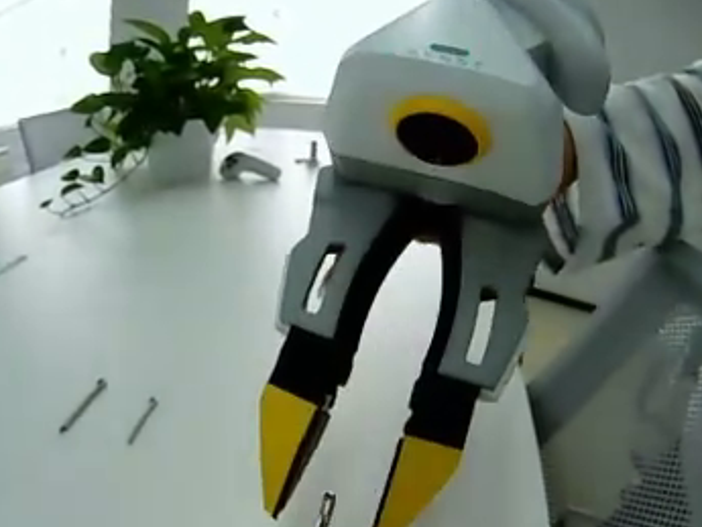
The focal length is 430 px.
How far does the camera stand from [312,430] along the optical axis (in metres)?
0.138

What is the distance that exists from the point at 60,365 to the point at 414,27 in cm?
30.7

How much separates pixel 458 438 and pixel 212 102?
2.510 feet

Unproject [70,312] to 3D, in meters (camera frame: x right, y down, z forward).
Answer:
(-0.252, 0.033, 0.327)

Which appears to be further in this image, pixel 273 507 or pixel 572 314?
pixel 572 314

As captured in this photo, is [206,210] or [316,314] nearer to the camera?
[316,314]

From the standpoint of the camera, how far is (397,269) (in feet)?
1.563

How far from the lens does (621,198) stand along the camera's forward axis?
0.197 m

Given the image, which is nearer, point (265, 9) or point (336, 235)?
point (336, 235)

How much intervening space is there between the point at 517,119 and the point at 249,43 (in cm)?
79.1

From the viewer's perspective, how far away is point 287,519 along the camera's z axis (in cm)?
17.4

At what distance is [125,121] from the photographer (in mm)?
714

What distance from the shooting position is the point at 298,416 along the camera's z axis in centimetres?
13.8

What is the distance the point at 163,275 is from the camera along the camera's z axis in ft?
1.337

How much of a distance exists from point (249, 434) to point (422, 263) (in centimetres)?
32.7

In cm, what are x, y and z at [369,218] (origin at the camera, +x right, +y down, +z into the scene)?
(0.7, -1.6, 15.5)

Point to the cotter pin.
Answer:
[324, 515]

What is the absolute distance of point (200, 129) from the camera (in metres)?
0.772
